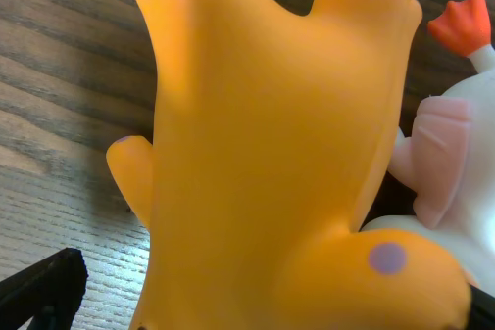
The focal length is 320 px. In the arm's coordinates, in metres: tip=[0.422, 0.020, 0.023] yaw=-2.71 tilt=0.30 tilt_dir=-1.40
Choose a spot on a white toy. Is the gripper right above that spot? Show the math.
White toy: at (467, 160)
Spot straight below the gripper: (221, 222)
Gap right in the picture ≈ 0.069 m
Gap up in the picture ≈ 0.033 m
Picture right, in the arm's axes = (cos(yaw), sin(yaw)) = (cos(-2.71), sin(-2.71)) = (-0.908, -0.418)
Picture up, in the arm's axes = (-sin(yaw), cos(yaw)) = (0.418, -0.908)
Move = gap right × picture right + gap up × picture up = 0.069 × (-0.908, -0.418) + 0.033 × (0.418, -0.908) = (-0.049, -0.059) m
Goal = tip + move = (0.422, 0.020) + (-0.049, -0.059) = (0.373, -0.039) m
Length of the move = √((-0.049)² + (-0.059)²) = 0.077 m
Lined up (within 0.02 m)? 0.077 ≥ 0.02, so no
